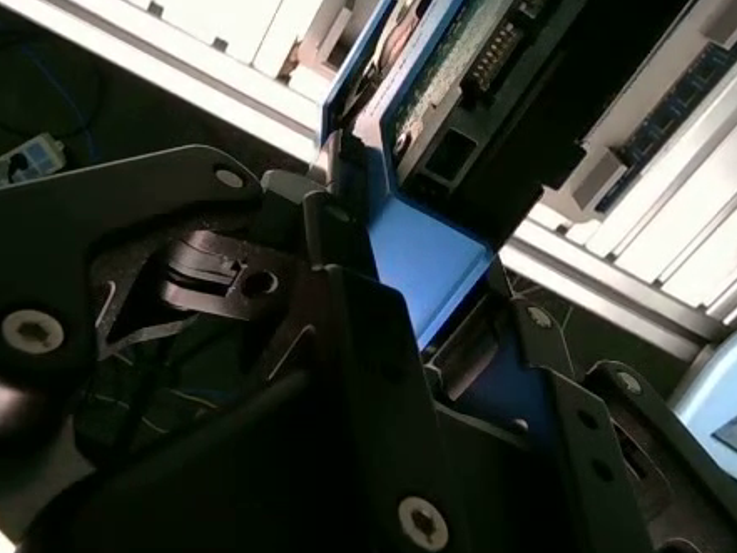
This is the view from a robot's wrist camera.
(1) What's the camera depth reading for the surface at (172, 132)?
[A] 59.5 centimeters [B] 124.6 centimeters
Solution: B
(2) Less than 65 centimeters from the camera: is that where the surface at (340, 4) is?
[A] Yes [B] No
Solution: A
(3) Give me the range from the camera to the surface at (371, 91).
[A] 11.5 centimeters [B] 19.4 centimeters [C] 32.8 centimeters [D] 6.8 centimeters
Solution: B
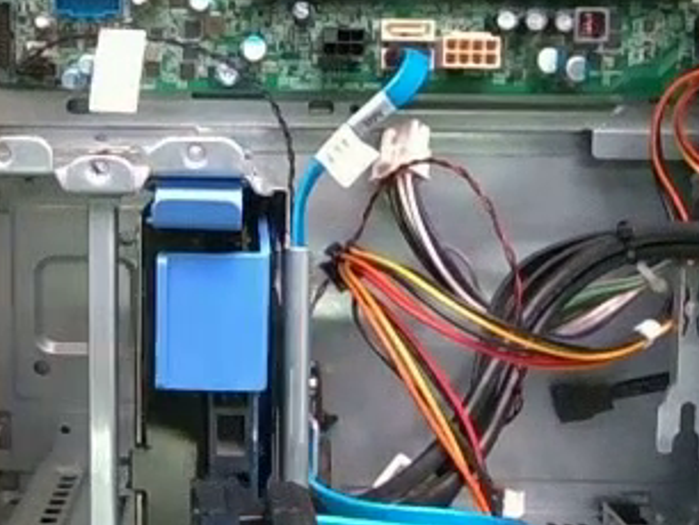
(4) What's the camera depth reading for the surface at (563, 300)?
[A] 16.3 centimeters [B] 9.0 centimeters [C] 5.0 centimeters [D] 29.5 centimeters
Solution: D
(5) Less than 10 centimeters from the camera: is that where the surface at (446, 448) is?
[A] No [B] Yes
Solution: A
(6) Give me the range from the camera to the surface at (129, 366).
[A] 9.2 centimeters [B] 2.5 centimeters [C] 17.8 centimeters [D] 4.8 centimeters
Solution: C
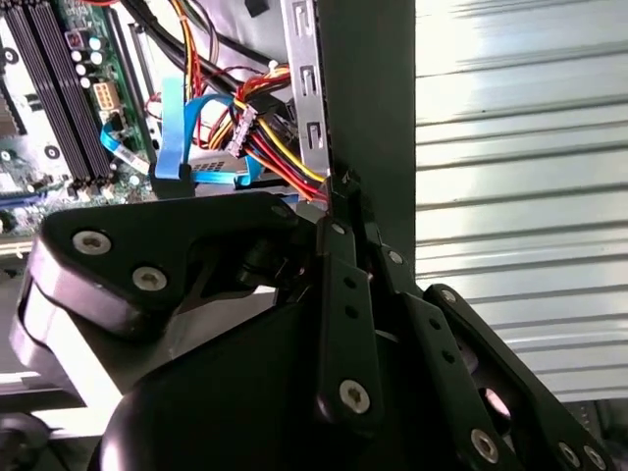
(7) What's the camera depth reading for the surface at (78, 362)?
[A] 3.2 centimeters [B] 4.7 centimeters [C] 2.2 centimeters [D] 7.0 centimeters
Solution: D
(8) Less than 4.6 centimeters from the camera: is that where the surface at (210, 246) is?
[A] No [B] Yes
Solution: A
(9) Give me the range from the camera to the surface at (588, 323).
[A] 30.6 centimeters [B] 43.5 centimeters [C] 21.6 centimeters [D] 61.8 centimeters
Solution: B
